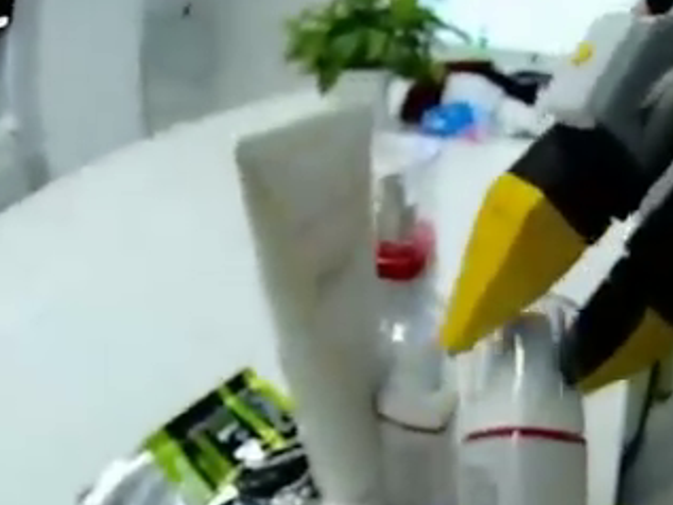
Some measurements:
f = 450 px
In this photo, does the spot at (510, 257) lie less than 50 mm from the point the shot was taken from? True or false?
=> False
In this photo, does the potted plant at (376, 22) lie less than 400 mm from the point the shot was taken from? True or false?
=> False
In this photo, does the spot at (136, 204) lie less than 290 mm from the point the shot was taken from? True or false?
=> False
